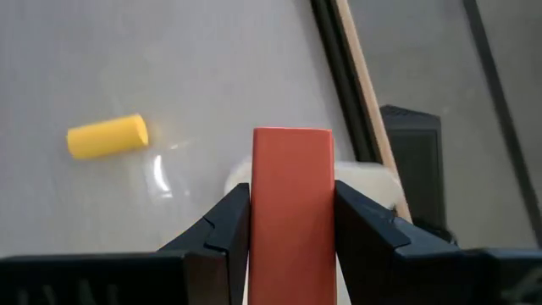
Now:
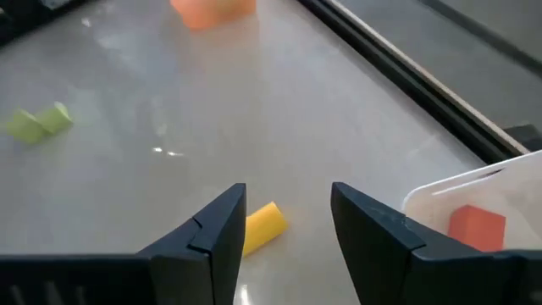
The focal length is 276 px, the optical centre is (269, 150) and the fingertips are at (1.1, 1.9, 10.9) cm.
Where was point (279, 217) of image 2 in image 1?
[136, 132]
